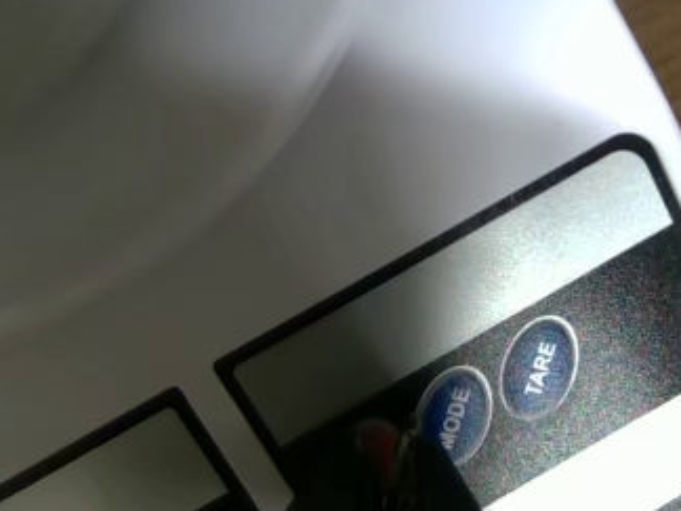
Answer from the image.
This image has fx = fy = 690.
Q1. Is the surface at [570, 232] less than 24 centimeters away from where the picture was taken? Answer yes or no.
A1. Yes.

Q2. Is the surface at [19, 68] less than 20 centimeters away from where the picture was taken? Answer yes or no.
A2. Yes.

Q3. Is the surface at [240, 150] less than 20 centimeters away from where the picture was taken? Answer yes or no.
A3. Yes.

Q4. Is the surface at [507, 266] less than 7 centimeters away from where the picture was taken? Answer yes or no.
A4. No.

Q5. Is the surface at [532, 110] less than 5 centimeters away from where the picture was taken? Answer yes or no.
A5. No.

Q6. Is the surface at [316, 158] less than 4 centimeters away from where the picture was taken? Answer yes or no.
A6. No.

